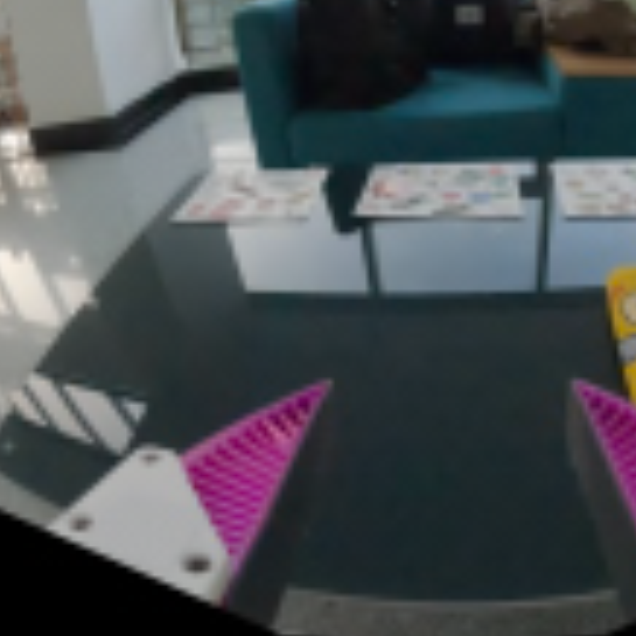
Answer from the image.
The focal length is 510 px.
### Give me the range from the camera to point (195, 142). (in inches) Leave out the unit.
96.9

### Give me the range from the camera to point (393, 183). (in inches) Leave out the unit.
27.1

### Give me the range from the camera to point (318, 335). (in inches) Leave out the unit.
19.2

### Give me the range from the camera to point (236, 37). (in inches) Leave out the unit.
39.0

